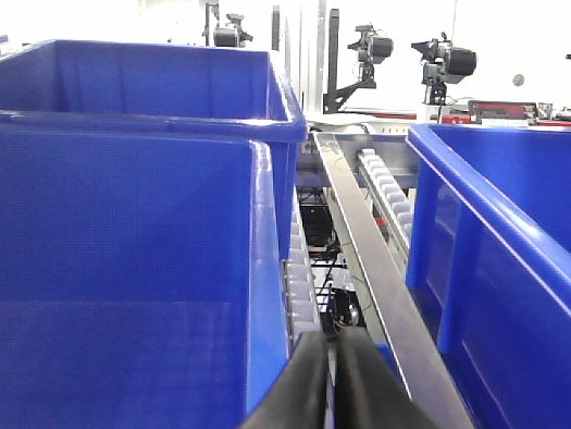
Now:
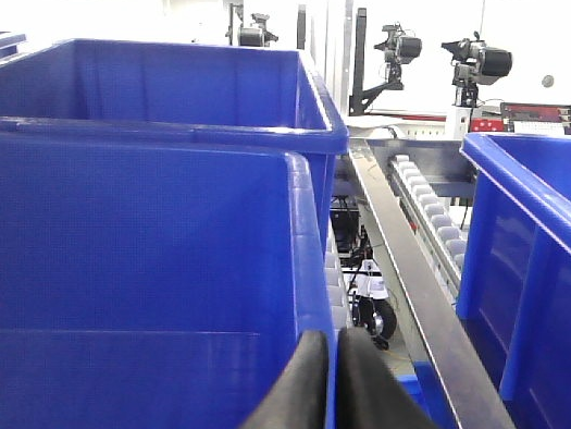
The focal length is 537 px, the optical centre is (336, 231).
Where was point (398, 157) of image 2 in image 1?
[365, 151]
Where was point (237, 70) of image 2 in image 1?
[211, 68]
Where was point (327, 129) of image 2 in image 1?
[288, 120]
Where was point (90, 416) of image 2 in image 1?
[80, 371]
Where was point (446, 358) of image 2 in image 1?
[394, 320]
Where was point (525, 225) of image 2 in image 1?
[456, 202]
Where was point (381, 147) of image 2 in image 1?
[348, 141]
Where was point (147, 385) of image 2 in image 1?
[130, 346]
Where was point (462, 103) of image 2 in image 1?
[431, 101]
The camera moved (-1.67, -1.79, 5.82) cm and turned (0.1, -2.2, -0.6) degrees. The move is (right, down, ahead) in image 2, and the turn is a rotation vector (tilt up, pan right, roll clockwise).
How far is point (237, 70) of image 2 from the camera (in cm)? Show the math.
Same point in image 1: (211, 68)
Lens distortion: small
With the camera's turn undone = (211, 68) rotated by (-0.1, 2.2, 0.6) degrees = (234, 69)
Shift in x = 234 - 237 = -3 px, too small to triangulate
Estimated depth ~ 79.8 cm
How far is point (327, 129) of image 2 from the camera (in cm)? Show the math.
Same point in image 1: (288, 120)
Lens distortion: small
With the camera's turn undone = (288, 120) rotated by (-0.1, 2.2, 0.6) degrees = (310, 121)
Shift in x = 310 - 327 = -17 px
Pixels from centre = 310 - 336 = -26 px
Depth = (focal length * move right - pixels from centre * move ahead) / shift = (537 * (-1.67) - (-26) * 5.82) / (-17) = (-896.79 - (-151.32)) / (-17) = -745.47 / (-17) = 43.9 cm
